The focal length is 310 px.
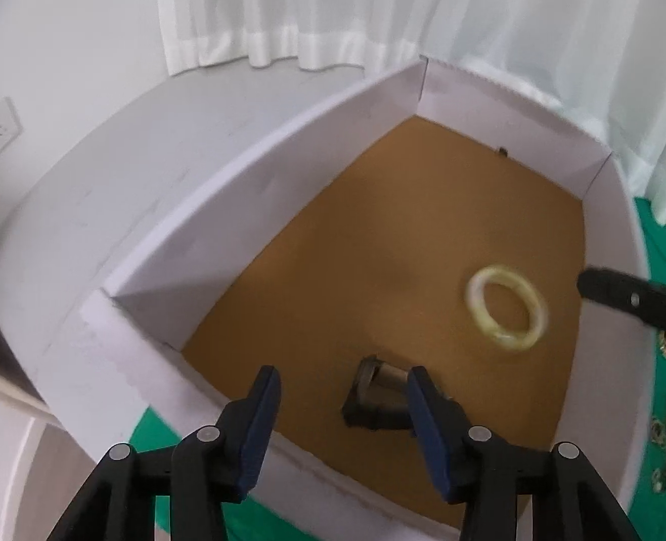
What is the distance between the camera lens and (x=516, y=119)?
0.329 m

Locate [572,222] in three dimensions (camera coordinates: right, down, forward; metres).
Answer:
(0.313, -0.070, 0.319)

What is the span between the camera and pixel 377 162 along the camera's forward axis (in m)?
0.343

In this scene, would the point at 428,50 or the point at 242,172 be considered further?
the point at 428,50

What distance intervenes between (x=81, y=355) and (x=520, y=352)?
1.296 feet

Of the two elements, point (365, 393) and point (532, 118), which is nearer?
point (365, 393)

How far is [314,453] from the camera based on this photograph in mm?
179

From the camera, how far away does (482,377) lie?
212mm

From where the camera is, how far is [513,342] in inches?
8.72

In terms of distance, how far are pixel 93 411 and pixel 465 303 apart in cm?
33.6

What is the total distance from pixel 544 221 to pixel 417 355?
0.814 ft

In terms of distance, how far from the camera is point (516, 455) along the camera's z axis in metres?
0.061

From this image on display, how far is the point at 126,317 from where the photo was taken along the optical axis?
0.143m

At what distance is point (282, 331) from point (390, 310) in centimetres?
8.5

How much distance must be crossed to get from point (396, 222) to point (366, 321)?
0.108 metres

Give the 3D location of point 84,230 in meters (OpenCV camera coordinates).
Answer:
(-0.311, -0.058, 0.299)

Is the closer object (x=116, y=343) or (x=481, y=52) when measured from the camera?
(x=116, y=343)

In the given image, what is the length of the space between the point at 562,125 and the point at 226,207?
0.407m

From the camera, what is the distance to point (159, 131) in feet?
1.369

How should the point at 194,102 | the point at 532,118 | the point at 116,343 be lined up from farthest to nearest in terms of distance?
the point at 194,102
the point at 532,118
the point at 116,343

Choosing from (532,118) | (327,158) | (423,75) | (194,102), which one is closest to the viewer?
(327,158)

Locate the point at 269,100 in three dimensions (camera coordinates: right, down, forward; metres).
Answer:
(-0.106, -0.287, 0.463)

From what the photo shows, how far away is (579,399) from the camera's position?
17.4cm
